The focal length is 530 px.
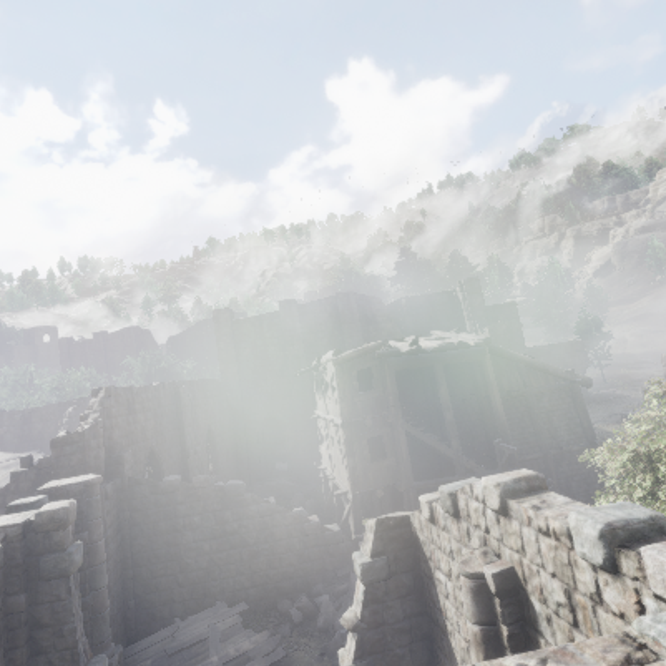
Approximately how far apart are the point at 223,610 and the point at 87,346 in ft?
172

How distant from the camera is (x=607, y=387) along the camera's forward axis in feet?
188

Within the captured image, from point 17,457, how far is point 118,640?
22201 mm

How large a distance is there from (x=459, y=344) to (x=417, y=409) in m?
4.01

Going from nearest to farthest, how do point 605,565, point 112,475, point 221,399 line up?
point 605,565, point 112,475, point 221,399

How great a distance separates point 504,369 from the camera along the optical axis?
87.0ft

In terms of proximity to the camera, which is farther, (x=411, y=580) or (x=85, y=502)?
(x=85, y=502)

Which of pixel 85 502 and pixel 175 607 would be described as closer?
pixel 85 502

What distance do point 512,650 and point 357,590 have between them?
594 centimetres

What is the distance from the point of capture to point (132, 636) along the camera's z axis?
20146 mm

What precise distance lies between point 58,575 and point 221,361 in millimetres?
27133

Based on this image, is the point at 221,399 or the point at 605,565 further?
the point at 221,399

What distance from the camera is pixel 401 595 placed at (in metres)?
13.1

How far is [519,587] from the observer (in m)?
8.06

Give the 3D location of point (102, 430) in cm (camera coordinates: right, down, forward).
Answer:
(-858, 354, 2009)

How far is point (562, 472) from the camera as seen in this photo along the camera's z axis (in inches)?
1030

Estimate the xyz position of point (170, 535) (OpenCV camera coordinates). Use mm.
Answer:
(-6198, 7534, 21105)

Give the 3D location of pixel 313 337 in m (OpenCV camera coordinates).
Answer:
(-1.52, 0.24, 38.84)

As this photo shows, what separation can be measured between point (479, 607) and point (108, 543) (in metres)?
14.8

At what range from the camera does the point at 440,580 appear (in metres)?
11.6

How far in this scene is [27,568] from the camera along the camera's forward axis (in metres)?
12.0

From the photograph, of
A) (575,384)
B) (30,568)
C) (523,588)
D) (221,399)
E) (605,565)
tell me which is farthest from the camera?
(221,399)

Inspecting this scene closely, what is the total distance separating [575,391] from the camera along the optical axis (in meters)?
26.7
